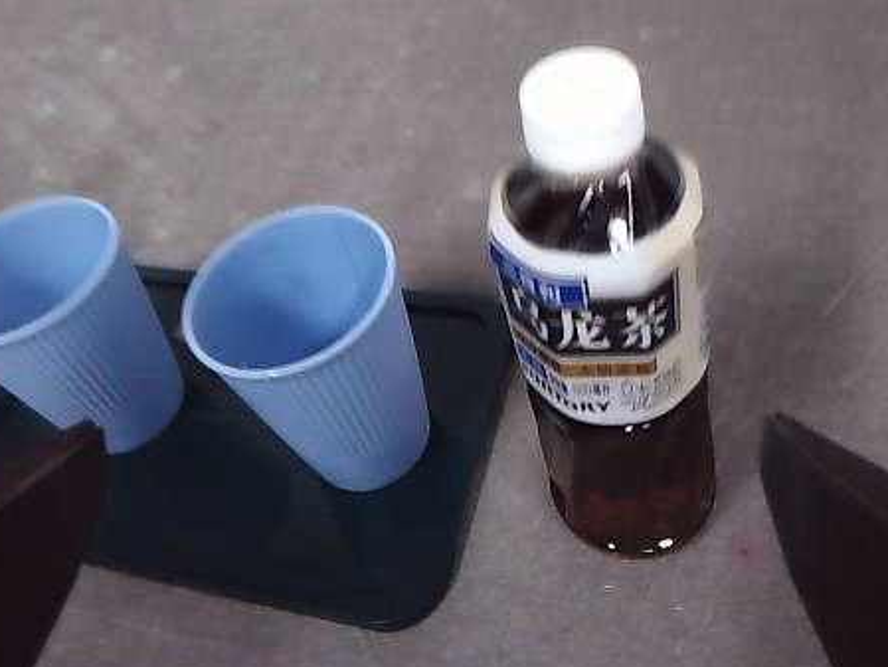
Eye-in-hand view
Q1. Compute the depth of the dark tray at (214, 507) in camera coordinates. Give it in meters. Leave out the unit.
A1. 0.396

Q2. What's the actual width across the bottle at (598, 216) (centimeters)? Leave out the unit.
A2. 5.7

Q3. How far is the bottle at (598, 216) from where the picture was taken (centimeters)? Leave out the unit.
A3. 23.6

